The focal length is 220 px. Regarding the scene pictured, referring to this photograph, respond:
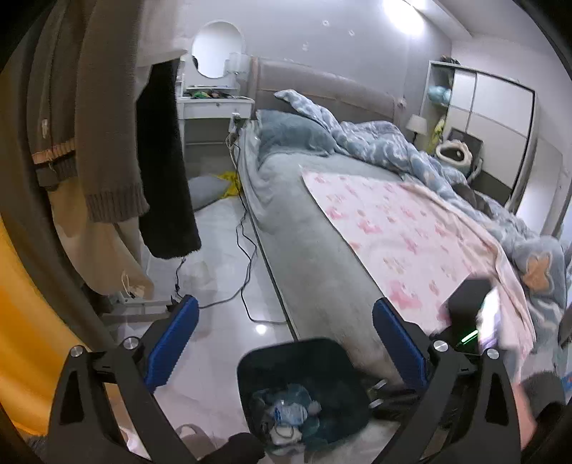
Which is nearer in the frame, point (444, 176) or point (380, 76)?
point (444, 176)

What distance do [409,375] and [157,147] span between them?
1.686 feet

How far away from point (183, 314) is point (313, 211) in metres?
0.511

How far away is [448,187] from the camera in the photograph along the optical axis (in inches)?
26.46

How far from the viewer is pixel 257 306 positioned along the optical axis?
783 mm

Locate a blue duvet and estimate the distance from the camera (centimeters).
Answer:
(393, 150), 97.2 centimeters

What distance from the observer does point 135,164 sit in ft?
0.715

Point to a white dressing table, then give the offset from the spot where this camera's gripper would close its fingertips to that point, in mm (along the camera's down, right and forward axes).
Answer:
[215,104], offset (-938, -473, 1117)

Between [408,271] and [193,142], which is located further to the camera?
[193,142]

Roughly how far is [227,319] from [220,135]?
142.5 cm

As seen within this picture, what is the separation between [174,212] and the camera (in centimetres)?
48.0

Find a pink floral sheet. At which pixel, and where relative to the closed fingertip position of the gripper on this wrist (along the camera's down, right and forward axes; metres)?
(411, 232), offset (-0.045, 0.322, 0.361)

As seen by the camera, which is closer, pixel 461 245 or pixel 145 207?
pixel 145 207

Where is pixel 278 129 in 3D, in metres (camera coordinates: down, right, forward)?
(-0.550, -0.032, 1.034)

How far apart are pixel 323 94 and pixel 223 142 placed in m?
0.928

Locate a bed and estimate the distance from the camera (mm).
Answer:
(311, 228), 555 mm

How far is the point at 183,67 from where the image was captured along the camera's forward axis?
1.184 m

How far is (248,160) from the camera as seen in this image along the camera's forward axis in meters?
1.164

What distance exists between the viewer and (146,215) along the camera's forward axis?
46.0cm

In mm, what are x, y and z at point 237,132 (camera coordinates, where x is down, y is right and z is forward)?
(-738, -330, 1411)

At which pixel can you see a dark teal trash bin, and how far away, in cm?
[324, 352], 41.4 cm

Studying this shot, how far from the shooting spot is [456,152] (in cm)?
156.0

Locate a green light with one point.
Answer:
(470,337)
